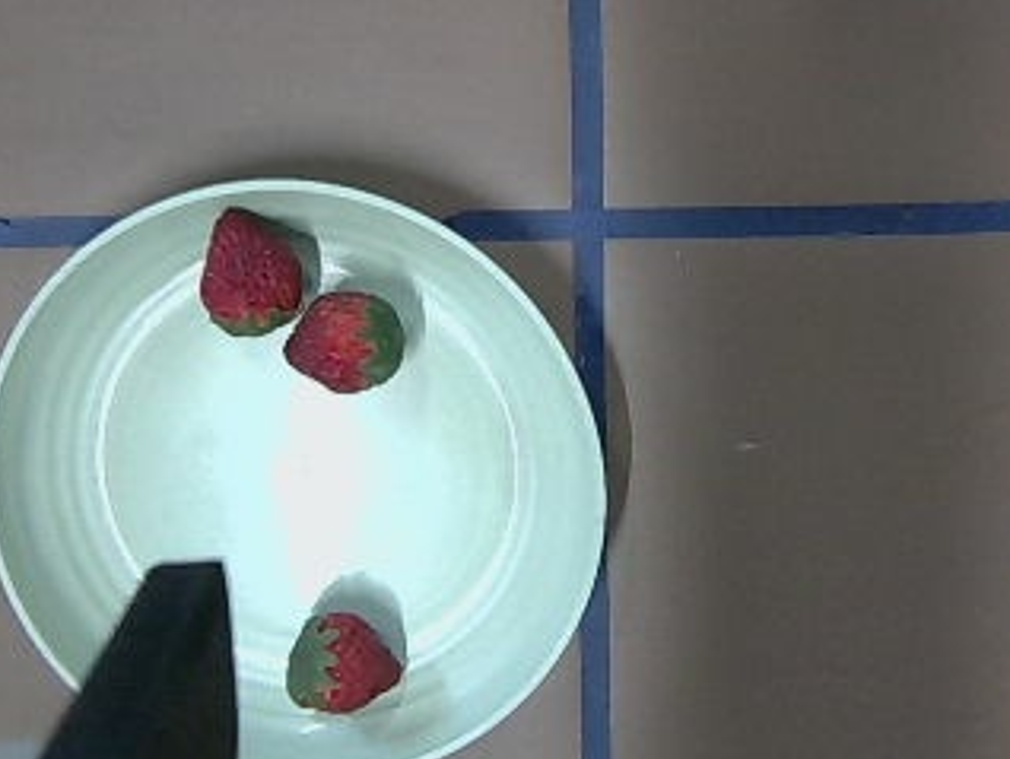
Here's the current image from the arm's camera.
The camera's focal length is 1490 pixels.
(1) Identify the direction, left or right, in which the strawberry @ (249,290) must move to be horizontally centred in the picture.
a: left b: right
Solution: b
(2) Is the strawberry @ (249,290) less than 0.01 meters wide from edge to edge?
a: No b: Yes
Solution: a
